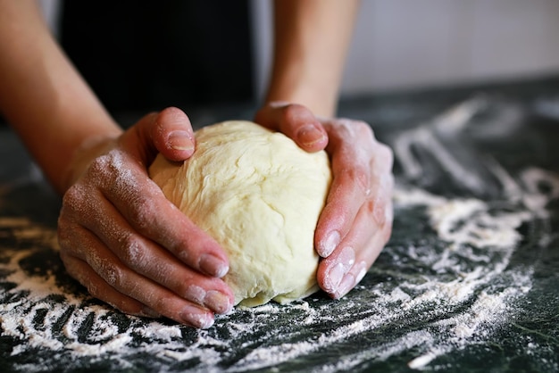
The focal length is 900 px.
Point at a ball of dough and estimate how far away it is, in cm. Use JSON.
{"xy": [253, 205], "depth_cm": 52.3}
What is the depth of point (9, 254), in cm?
61.9
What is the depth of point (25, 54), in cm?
64.8
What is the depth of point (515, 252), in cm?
60.5
